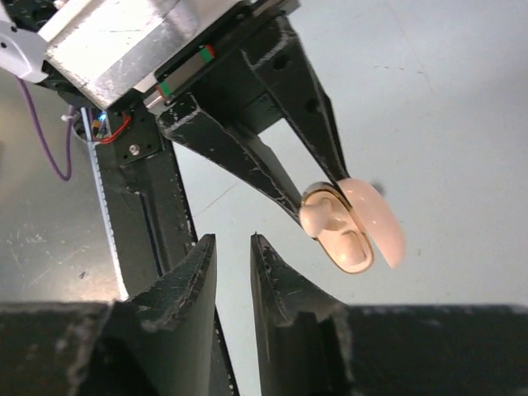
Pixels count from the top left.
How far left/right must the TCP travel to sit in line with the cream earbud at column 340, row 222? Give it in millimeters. right by 56 millimeters
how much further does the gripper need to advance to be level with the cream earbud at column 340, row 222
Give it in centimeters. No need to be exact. 3 centimeters
